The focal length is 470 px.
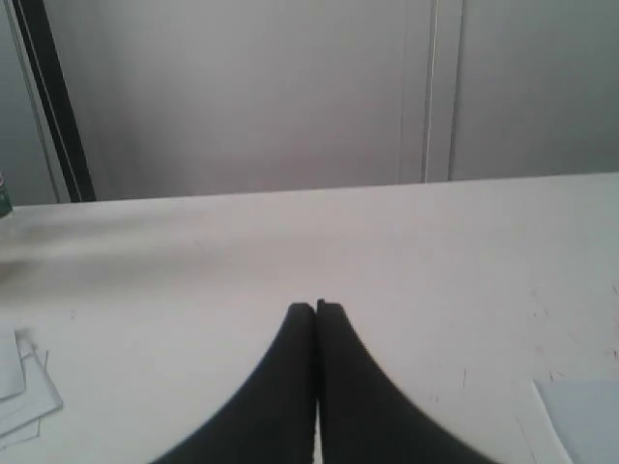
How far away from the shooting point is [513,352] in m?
0.400

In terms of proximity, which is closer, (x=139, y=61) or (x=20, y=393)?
(x=20, y=393)

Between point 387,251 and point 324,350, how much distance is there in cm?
48.5

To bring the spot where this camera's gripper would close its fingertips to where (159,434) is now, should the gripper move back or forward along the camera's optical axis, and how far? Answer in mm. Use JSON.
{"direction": "forward", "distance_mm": 223}

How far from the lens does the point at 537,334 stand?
0.418 meters

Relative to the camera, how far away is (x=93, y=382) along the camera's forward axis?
0.394m

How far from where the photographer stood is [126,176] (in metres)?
1.076

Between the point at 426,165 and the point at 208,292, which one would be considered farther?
the point at 426,165

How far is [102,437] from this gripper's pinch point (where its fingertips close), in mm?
299

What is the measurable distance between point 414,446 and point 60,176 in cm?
108.5

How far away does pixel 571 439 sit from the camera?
322 millimetres

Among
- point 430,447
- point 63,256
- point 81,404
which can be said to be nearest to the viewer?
point 430,447

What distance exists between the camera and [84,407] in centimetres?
37.0

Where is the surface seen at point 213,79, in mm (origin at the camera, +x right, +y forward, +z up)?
(-196, 984, 269)

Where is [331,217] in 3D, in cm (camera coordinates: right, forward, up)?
(3.2, 66.6, -0.9)

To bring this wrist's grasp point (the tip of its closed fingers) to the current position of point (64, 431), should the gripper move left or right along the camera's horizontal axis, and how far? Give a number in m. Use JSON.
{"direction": "left", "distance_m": 0.179}

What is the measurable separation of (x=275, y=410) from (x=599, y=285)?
1.663 ft

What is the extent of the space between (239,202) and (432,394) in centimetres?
45.0

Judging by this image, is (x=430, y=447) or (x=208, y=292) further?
(x=208, y=292)

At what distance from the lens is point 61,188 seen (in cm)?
101.3

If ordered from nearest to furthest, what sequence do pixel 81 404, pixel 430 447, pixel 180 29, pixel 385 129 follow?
1. pixel 430 447
2. pixel 81 404
3. pixel 180 29
4. pixel 385 129

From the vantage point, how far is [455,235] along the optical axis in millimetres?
597

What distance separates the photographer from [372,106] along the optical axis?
100.5 cm

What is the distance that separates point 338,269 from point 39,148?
73.2 centimetres

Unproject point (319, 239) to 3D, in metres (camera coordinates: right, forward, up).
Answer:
(0.015, 0.606, -0.037)

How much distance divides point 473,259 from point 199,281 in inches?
12.13

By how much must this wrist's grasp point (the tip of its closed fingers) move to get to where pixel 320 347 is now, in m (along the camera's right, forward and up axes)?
(0.001, -0.027, 0.005)
